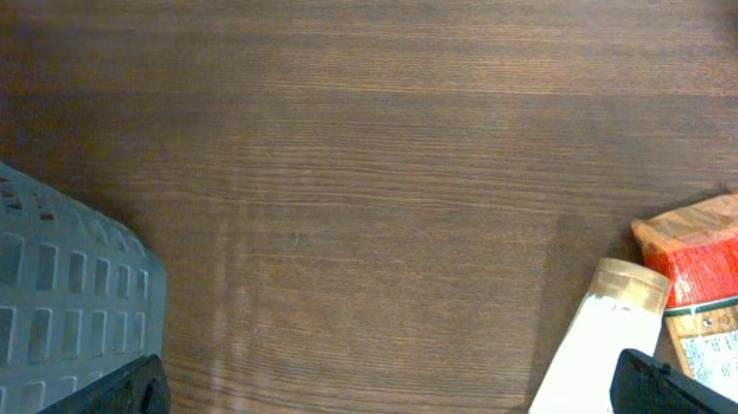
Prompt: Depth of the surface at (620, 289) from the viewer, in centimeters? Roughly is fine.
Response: 29 cm

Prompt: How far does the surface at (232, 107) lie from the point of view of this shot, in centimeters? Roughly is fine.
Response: 43 cm

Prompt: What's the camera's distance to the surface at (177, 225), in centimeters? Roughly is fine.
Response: 41 cm

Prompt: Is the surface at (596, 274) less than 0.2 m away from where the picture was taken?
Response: No

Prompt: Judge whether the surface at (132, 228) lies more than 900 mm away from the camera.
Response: No

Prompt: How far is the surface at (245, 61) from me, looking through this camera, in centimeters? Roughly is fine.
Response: 44 cm

